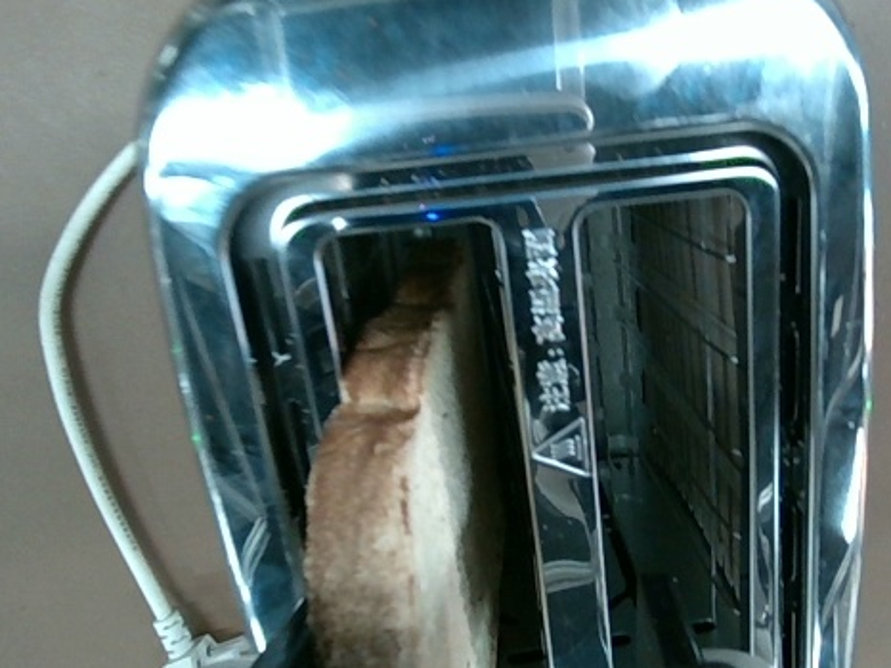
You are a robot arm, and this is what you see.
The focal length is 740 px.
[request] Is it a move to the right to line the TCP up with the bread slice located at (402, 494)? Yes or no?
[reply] No
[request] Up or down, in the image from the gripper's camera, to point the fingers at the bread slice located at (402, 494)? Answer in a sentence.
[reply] It's up.
